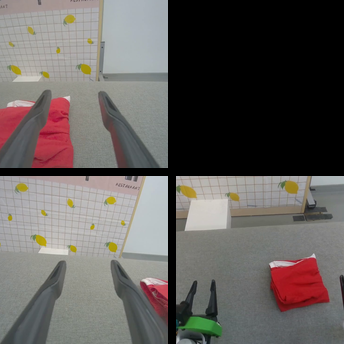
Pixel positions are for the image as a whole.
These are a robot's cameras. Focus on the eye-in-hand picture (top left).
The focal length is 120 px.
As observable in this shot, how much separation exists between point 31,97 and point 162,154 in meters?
0.334

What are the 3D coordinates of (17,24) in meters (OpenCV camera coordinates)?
(-0.462, -0.417, 0.782)

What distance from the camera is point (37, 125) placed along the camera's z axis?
0.248 feet

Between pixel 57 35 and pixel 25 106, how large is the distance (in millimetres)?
682

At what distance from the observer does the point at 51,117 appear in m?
0.230

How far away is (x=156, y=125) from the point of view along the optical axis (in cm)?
26.9

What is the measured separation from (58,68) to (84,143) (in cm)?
78.6

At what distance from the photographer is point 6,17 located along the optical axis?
757 millimetres

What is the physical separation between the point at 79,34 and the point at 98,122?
697 millimetres

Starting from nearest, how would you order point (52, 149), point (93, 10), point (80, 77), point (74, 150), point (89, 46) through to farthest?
1. point (52, 149)
2. point (74, 150)
3. point (93, 10)
4. point (89, 46)
5. point (80, 77)

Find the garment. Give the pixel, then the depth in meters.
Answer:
(58, 131), 0.213 meters

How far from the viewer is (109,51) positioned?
104.5 centimetres

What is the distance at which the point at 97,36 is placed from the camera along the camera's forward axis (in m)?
0.824

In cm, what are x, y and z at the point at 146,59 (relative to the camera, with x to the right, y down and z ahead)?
(52.9, -20.7, 107.7)

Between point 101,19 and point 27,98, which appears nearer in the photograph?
point 27,98

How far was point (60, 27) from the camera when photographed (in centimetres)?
79.5

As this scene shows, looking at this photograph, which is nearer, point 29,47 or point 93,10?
point 93,10

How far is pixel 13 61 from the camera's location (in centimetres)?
92.0
